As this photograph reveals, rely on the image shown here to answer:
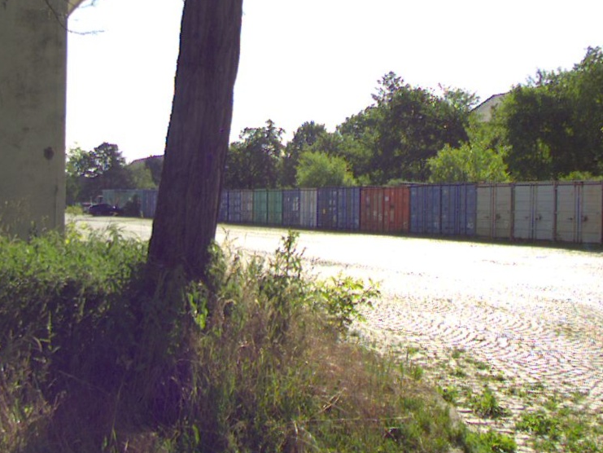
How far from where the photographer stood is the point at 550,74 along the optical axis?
69517 millimetres

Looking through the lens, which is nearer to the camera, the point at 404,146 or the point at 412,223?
the point at 412,223

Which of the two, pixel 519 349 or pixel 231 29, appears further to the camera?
pixel 519 349

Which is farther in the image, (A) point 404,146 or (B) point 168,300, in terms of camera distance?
(A) point 404,146

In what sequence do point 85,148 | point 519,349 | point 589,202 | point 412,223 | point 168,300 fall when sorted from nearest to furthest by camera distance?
point 168,300
point 519,349
point 85,148
point 589,202
point 412,223

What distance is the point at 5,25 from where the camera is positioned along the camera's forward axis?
935cm

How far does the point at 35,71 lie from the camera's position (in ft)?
31.2

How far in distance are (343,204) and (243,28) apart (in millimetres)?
44969

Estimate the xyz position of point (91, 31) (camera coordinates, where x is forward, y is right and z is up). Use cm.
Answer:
(751, -201, 180)

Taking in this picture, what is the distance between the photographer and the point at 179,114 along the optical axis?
216 inches

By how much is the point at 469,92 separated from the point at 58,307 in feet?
255

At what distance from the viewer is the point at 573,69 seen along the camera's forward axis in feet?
204

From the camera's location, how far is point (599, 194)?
34055 mm

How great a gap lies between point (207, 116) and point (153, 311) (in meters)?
1.53

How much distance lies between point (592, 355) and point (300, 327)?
3918 millimetres

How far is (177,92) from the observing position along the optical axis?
5400 mm

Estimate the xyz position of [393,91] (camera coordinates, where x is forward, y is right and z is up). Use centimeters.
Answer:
(8029, 856, 1260)

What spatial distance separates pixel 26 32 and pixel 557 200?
2982 centimetres

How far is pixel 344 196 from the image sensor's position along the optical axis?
5044 centimetres

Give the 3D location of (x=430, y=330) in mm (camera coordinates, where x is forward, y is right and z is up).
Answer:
(10083, 1498, -1199)

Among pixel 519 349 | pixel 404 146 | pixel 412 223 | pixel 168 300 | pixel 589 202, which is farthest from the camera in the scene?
pixel 404 146

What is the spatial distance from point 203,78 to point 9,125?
487cm

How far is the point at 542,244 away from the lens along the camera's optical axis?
1324 inches
